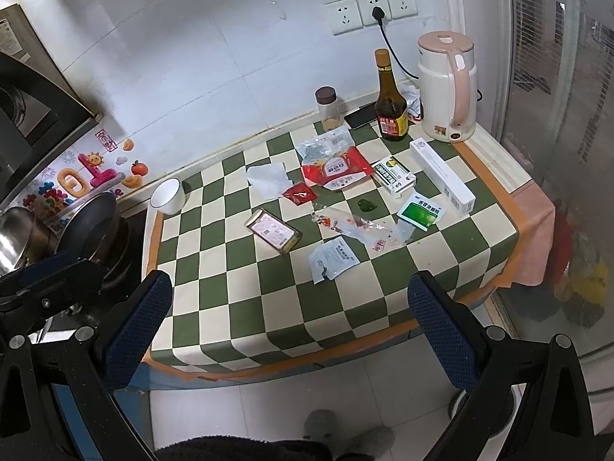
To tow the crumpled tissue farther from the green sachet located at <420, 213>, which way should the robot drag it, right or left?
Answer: left
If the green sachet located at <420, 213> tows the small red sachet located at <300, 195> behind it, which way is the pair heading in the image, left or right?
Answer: right
